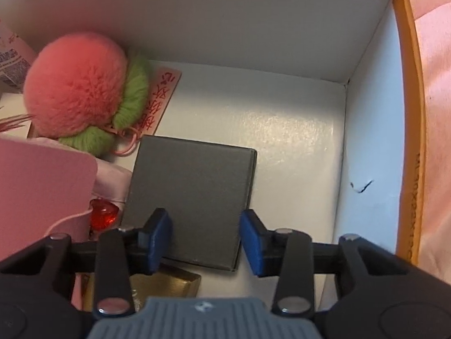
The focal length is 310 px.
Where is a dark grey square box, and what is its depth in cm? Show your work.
Position in the image: (193, 196)
Edges: (175, 260), (200, 141)
Apparent span = sqrt((200 - 175)**2 + (260 - 141)**2) = 122 px
Actual span ~ 7.2 cm
Depth = focal length * actual span / apparent span = 310 * 7.2 / 122 = 18.3 cm
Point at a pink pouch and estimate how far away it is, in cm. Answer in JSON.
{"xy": [111, 179], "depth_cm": 18.5}
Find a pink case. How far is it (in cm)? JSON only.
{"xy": [21, 196], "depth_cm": 12.9}
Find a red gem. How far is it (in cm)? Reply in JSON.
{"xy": [103, 212], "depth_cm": 17.6}
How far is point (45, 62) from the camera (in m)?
0.185
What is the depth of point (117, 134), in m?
0.214
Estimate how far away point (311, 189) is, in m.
0.198
